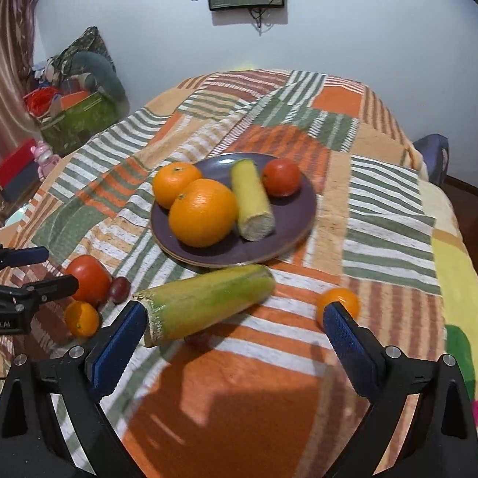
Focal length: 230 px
Prompt: I'd like to know the width of the small tomato. [cm]
Response: 4.5 cm

Prompt: Where along the depth axis is the purple plate, counting from the camera (cm)?
Response: 21.2 cm

